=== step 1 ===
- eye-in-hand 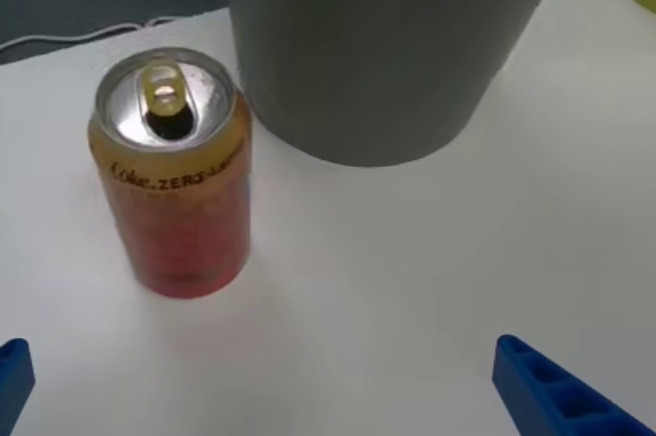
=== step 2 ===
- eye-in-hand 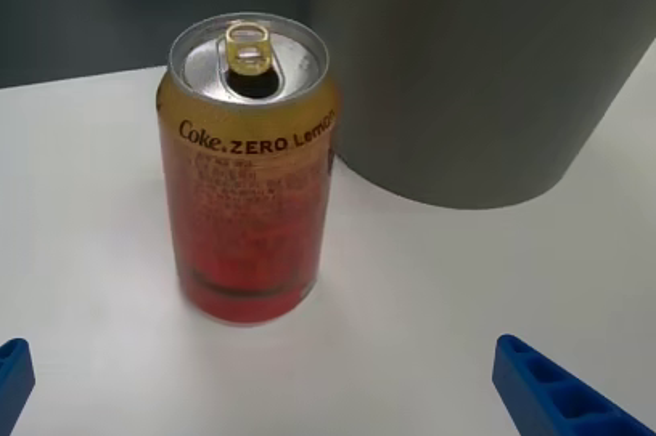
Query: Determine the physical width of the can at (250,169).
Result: 0.060 m
